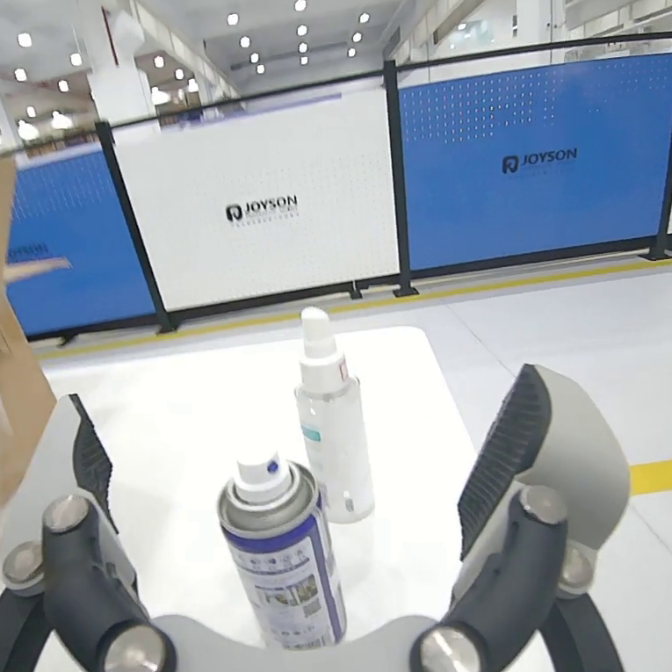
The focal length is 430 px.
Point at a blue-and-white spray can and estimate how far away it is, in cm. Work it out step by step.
Location: (283, 554)
Endpoints: (232, 560), (331, 540)
Size in the image = sqrt((331 - 232)^2 + (560 - 540)^2) = 101 px
Physical size: about 4.1 cm
Distance = focal length * physical size / size in the image = 430 * 4.1 / 101 = 17.5 cm
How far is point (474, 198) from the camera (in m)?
2.292
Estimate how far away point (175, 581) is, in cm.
26.8
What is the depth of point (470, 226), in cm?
235.7
